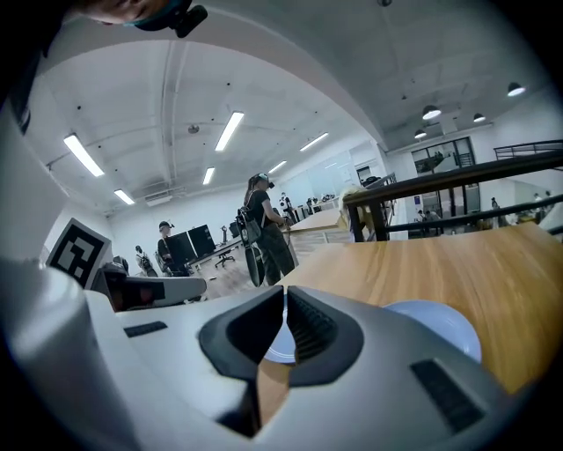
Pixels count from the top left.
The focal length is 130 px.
1. How much is the distance from point x=302, y=194 to point x=204, y=192? [m]
4.05
2. How far back is point x=302, y=194 relative to point x=251, y=246, as seen by the camera? [m]
4.38
3. Can you tell if point x=204, y=192 is closer to the camera than point x=223, y=132? Write 1 for yes and 0 for no.
0
